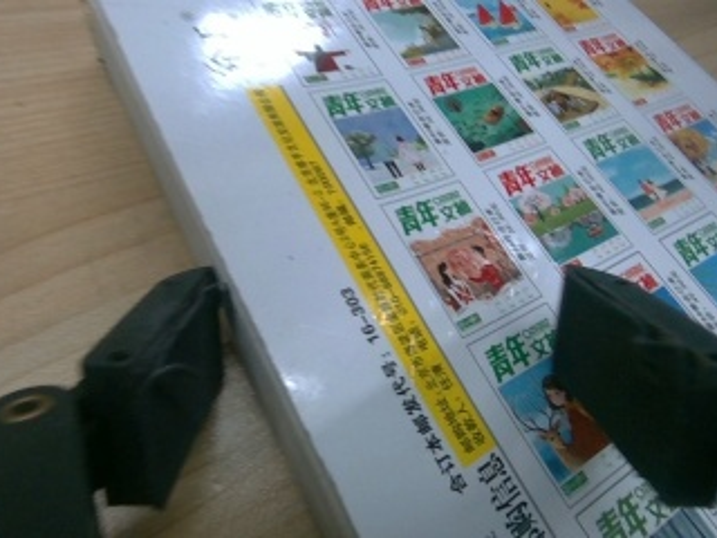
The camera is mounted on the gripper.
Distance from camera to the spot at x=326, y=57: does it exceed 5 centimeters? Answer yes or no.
yes

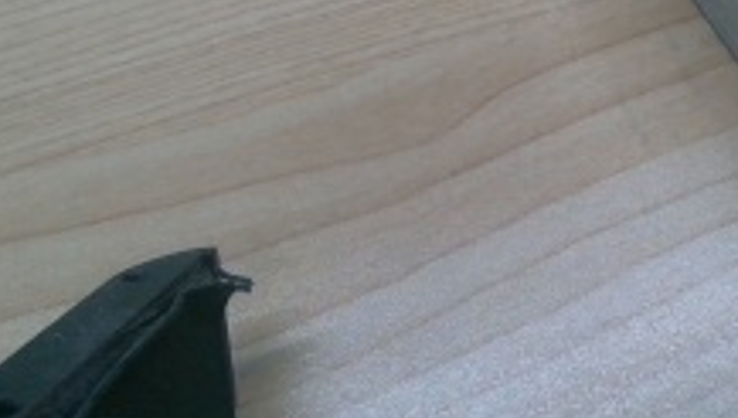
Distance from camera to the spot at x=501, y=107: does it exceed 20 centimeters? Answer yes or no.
no

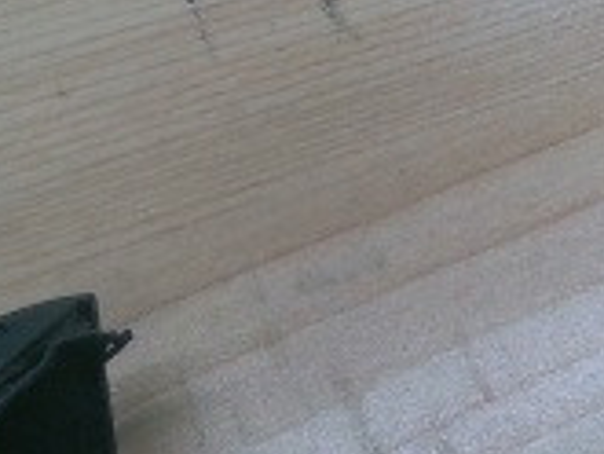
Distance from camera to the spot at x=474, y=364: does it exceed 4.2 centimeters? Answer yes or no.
yes

